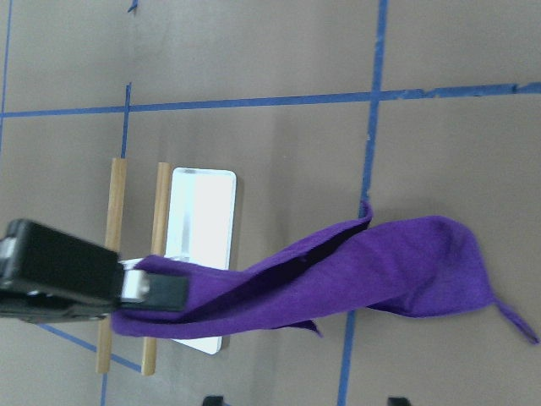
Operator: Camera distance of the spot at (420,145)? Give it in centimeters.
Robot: 39.5 cm
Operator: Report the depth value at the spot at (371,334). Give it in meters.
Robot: 0.417 m
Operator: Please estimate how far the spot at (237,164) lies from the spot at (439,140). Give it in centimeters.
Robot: 24.6 cm
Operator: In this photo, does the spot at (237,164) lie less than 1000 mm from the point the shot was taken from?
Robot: yes
